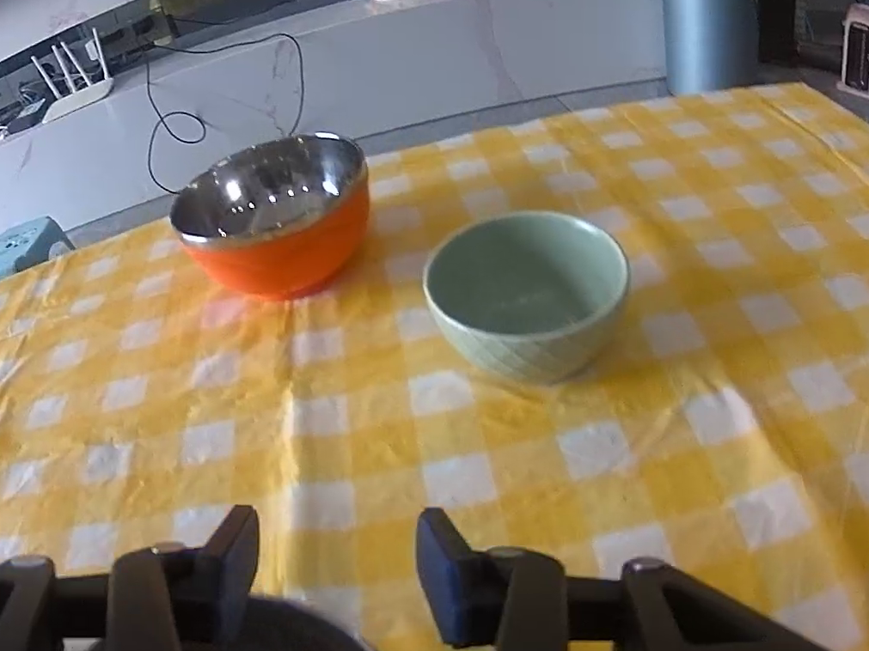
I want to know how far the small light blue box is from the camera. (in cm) 126.1 cm
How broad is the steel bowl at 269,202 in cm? 11.1 cm
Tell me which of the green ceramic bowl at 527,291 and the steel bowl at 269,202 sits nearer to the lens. The green ceramic bowl
